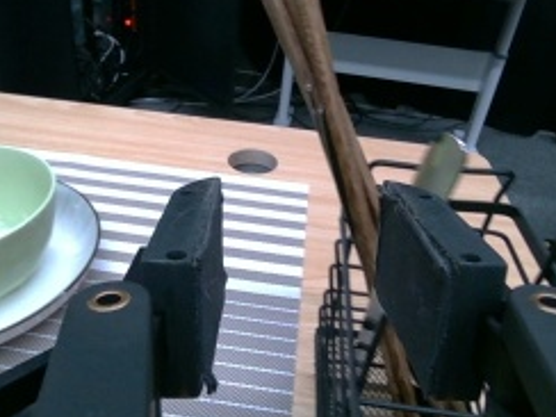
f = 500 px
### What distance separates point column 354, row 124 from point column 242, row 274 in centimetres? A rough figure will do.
179

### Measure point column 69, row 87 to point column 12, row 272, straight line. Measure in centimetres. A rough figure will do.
144

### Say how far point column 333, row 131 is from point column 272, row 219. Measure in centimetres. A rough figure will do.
22

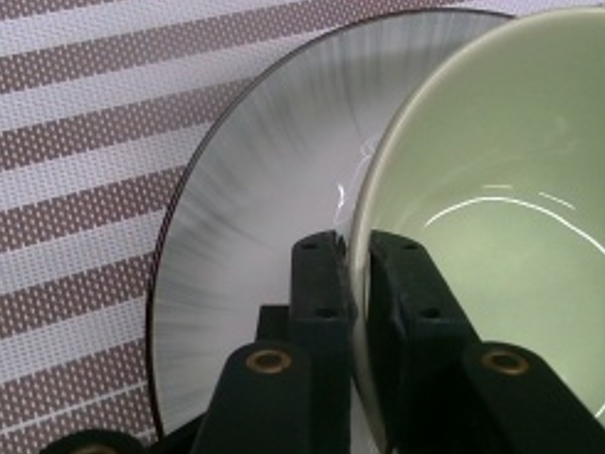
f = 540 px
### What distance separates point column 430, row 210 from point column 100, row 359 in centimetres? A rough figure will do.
11

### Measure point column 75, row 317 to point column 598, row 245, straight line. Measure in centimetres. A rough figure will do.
16

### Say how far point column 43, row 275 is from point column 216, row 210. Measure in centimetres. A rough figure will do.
5

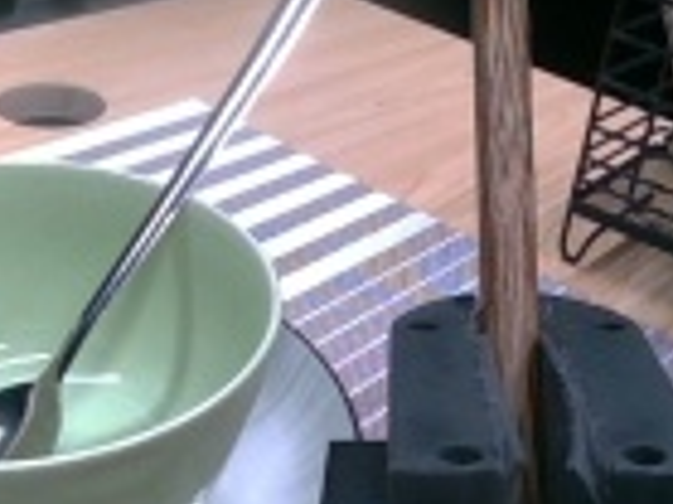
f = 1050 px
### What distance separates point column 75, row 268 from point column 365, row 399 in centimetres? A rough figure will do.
10

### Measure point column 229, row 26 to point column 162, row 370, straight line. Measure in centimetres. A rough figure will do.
35

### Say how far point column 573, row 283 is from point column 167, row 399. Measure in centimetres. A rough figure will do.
19

